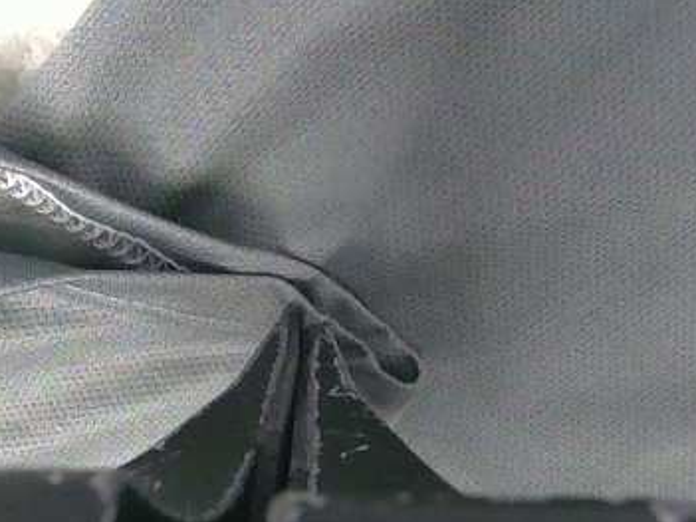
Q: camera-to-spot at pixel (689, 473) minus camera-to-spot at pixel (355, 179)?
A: 21 mm
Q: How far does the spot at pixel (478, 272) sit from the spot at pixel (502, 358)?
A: 19 mm
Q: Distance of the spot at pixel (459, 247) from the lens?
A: 143 mm
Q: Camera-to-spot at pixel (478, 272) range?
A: 145 mm
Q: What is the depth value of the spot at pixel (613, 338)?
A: 148 mm
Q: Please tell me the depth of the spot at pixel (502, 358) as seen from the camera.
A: 152 mm
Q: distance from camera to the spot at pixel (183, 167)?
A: 136 mm
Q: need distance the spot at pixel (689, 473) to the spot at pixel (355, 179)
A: 92 mm
